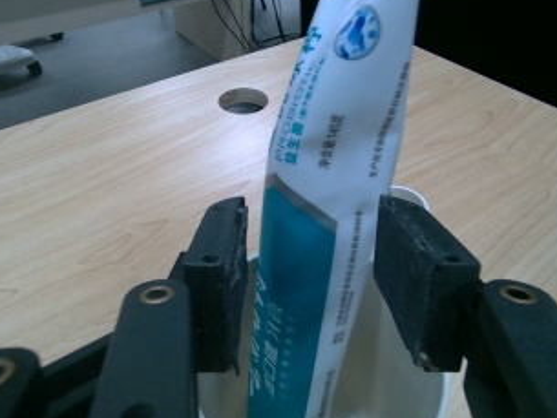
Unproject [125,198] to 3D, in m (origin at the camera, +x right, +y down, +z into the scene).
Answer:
(-0.114, -0.008, 0.292)

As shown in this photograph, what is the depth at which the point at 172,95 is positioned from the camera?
1.294 ft

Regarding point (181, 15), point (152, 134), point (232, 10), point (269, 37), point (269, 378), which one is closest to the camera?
point (269, 378)

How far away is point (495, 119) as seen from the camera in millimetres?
374

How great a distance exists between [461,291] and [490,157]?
30.5cm

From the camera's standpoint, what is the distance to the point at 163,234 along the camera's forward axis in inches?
10.60

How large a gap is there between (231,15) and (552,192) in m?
1.437

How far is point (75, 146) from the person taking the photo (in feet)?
1.093

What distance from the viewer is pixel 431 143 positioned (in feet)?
1.137

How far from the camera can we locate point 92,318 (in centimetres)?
22.5

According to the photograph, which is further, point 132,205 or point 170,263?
point 132,205

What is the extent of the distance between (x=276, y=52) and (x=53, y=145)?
0.883 feet

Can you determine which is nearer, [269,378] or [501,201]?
[269,378]

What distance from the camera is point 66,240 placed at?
0.263m

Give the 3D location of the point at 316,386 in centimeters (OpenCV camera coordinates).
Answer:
(1.1, 5.0, 11.3)

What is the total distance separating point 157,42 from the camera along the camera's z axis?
72.13 inches

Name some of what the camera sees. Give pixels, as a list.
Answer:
- white cup [417,199]

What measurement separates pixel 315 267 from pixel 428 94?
36.5cm
